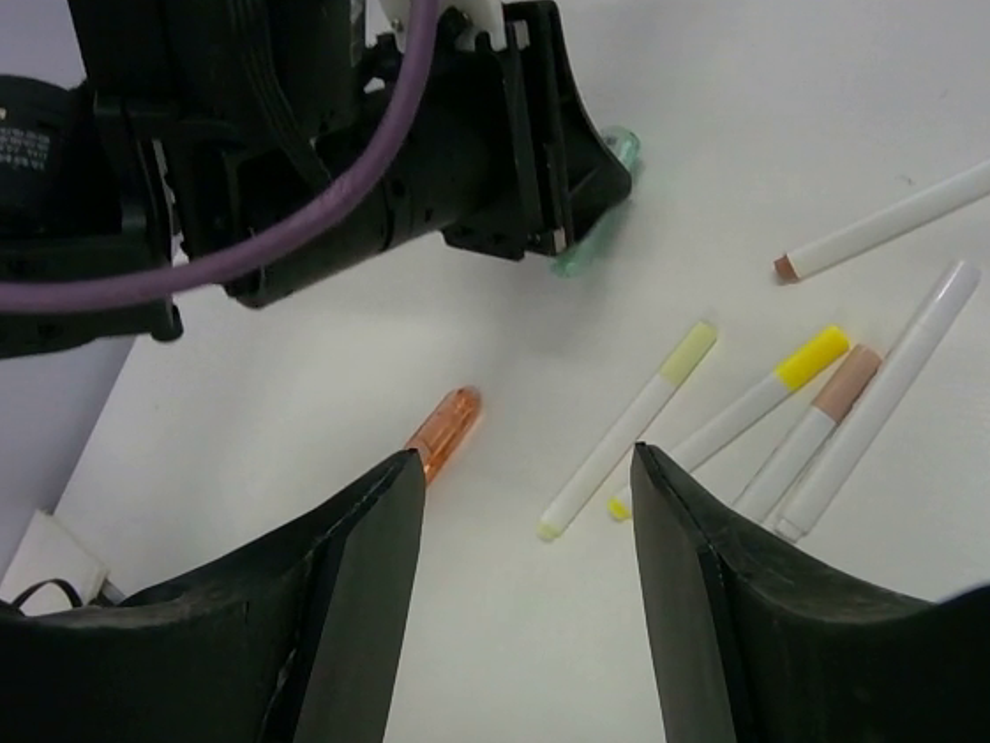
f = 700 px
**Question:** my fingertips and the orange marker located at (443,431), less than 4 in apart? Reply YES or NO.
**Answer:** NO.

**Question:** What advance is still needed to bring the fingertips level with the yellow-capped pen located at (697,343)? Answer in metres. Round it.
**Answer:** 0.13 m.

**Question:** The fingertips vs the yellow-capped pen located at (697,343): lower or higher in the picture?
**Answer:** Lower.

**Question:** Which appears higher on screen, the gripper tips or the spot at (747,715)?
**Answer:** The gripper tips.

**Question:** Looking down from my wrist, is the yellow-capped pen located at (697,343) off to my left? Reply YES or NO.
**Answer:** NO.

